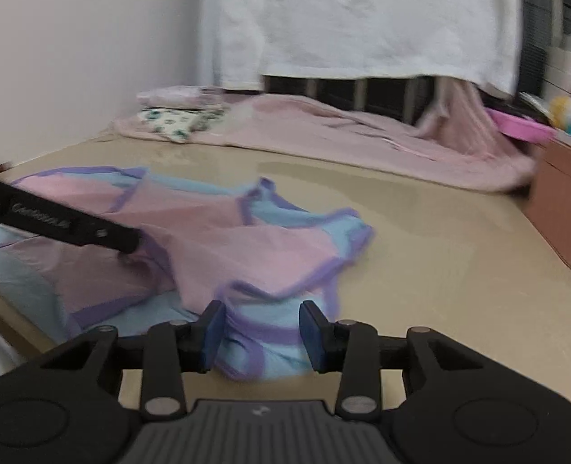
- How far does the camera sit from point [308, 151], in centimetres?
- Around 57.6 centimetres.
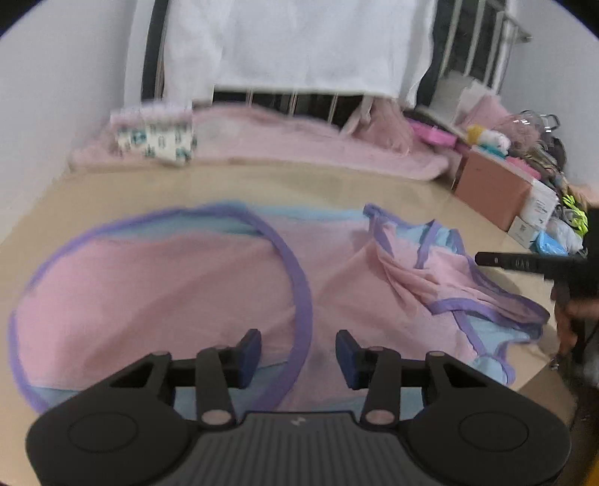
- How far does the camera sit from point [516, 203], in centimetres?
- Around 44.9 centimetres.
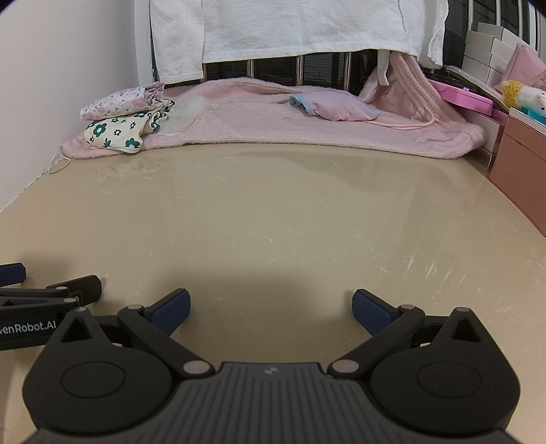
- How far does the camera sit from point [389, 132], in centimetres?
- Around 43.2 centimetres.
